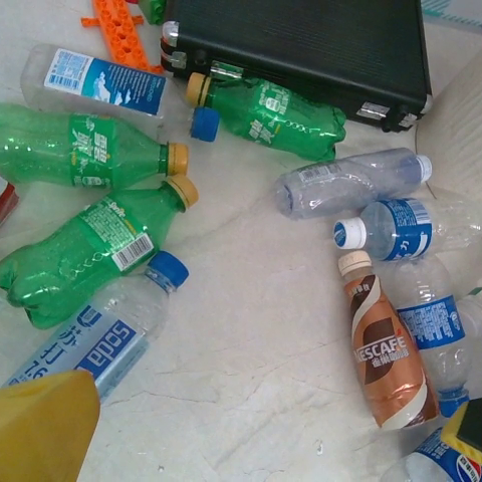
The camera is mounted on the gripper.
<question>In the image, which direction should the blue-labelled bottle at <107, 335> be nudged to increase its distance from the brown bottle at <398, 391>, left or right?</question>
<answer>left</answer>
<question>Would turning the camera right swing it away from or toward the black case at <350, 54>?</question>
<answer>toward</answer>
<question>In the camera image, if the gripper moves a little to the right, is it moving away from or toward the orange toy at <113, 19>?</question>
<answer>away from</answer>
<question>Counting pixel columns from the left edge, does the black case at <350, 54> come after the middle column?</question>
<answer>yes</answer>
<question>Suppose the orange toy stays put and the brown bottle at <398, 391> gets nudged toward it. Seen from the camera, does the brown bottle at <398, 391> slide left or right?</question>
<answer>left</answer>
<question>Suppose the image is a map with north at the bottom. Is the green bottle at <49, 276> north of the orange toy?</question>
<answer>yes</answer>
